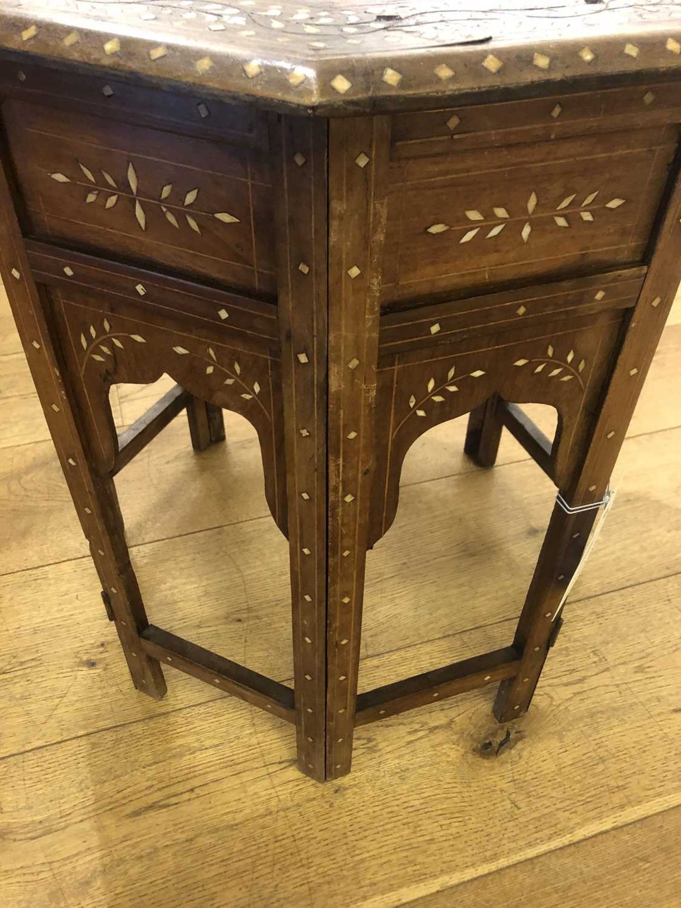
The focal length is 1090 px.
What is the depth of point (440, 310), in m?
0.768
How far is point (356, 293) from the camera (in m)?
0.722
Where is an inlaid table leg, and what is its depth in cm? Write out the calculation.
Location: (305, 412)
Edges: (296, 117), (318, 780)
Size in the image = sqrt((318 - 296)**2 + (780 - 117)**2) = 663 px
True size ~ 47.0 cm
Distance from the camera = focal length * true size / size in the image = 1090 * 47.0 / 663 = 77.3 cm
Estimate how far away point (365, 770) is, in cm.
114.3
